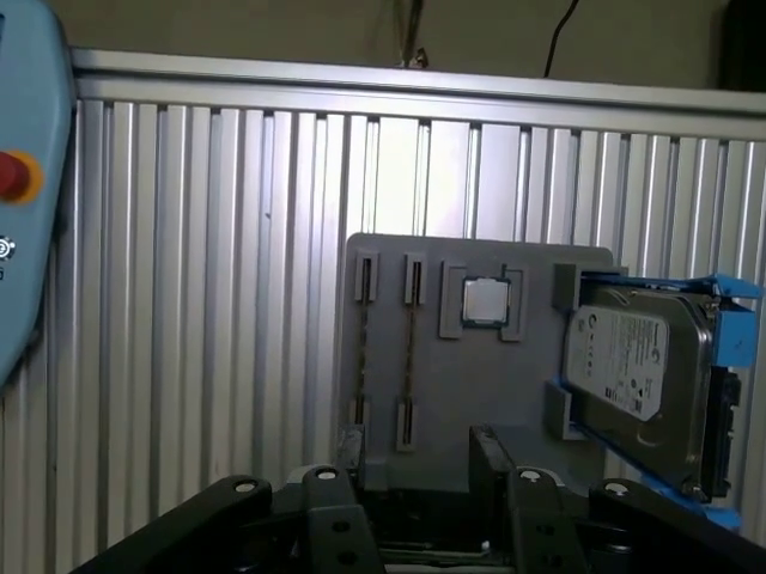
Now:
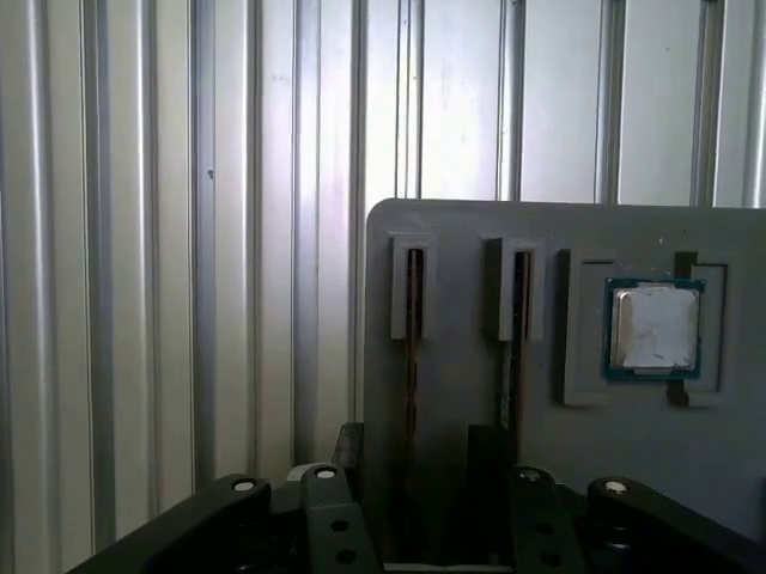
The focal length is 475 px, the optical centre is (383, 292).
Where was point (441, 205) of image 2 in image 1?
[383, 237]
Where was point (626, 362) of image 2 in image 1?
[470, 317]
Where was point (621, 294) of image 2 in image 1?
[468, 283]
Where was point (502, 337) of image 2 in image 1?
[406, 301]
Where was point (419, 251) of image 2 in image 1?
[368, 260]
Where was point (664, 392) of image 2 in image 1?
[494, 335]
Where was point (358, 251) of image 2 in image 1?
[341, 258]
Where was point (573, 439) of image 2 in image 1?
[447, 357]
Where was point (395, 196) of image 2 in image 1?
[361, 232]
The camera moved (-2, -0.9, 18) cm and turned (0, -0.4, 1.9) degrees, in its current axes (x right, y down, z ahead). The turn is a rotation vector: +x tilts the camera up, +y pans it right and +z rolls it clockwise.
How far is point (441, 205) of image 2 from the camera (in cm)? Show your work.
In image 1: (383, 237)
Lens distortion: small
Without the rotation = (383, 237) rotated by (0, 0.4, -1.9) degrees = (384, 237)
Parallax in x = 384 − 441 = -57 px
Pixels from centre = 384 − 383 = 1 px
Depth = (focal length × move right − pixels from centre × move ahead) ÷ parallax = (475 × (-2) − 1 × 18) ÷ (-57) = (-950 − 18) ÷ (-57) = -968 ÷ (-57) = 17.0 cm
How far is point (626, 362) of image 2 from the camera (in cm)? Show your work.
In image 1: (470, 317)
Lens distortion: small
Without the rotation = (470, 317) rotated by (0, 0.4, -1.9) degrees = (474, 314)
Parallax in x = 474 − 626 = -152 px
Pixels from centre = 474 − 383 = 91 px
Depth = (focal length × move right − pixels from centre × move ahead) ÷ parallax = (475 × (-2) − 91 × 18) ÷ (-152) = (-950 − 1638) ÷ (-152) = -2588 ÷ (-152) = 17.0 cm
